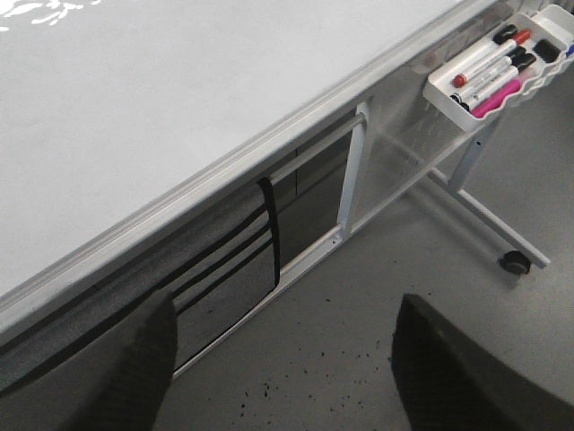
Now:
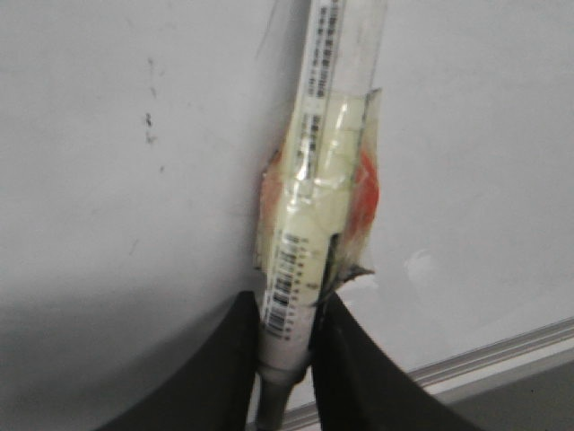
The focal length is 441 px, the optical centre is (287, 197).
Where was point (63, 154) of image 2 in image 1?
out of view
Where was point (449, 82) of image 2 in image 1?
[102, 30]
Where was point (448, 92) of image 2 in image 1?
[104, 34]
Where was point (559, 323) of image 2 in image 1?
[239, 142]
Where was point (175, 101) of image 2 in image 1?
out of view
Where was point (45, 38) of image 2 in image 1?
out of view
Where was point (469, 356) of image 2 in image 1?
[196, 172]
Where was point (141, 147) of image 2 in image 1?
out of view
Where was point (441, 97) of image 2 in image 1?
[101, 38]
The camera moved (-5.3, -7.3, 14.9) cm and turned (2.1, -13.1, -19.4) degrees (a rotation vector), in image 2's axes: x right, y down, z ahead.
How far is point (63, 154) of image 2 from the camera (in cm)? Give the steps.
Match in image 1: out of view, so can't triangulate
Depth ≈ 10.2 cm
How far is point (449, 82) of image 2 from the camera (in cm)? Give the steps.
Match in image 1: (102, 30)
Lens distortion: small
Without the rotation = (102, 30) rotated by (-2.1, 13.1, 19.4) degrees = (269, 24)
Parallax in x = 269 - 449 = -180 px
Pixels from centre = 269 - 287 = -18 px
Depth = (focal length × move right - pixels from centre × move ahead) / parallax = (441 × (-5.3) - (-18) × 14.9) / (-180) = (-2337.3 - (-268.2)) / (-180) = -2069.1 / (-180) = 11.5 cm
